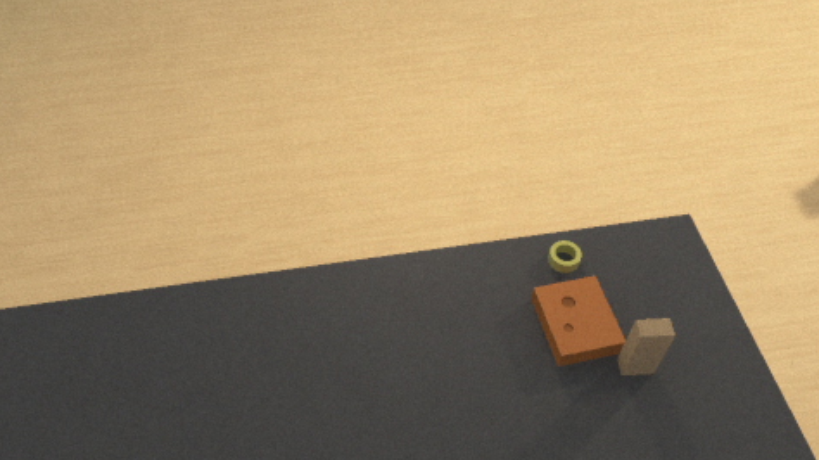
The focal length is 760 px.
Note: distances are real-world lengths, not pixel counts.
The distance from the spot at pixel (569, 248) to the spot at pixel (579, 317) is 5 inches.
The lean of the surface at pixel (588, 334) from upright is 90 degrees.
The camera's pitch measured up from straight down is 39 degrees.
